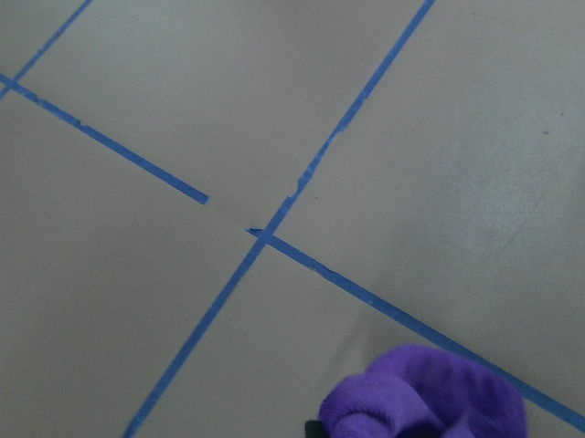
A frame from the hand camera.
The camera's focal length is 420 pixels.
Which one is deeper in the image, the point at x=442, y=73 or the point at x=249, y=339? the point at x=442, y=73
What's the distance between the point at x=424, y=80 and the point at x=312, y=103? 11.5 centimetres
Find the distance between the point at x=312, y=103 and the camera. 43.9 centimetres
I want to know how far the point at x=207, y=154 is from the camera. 43.6 centimetres
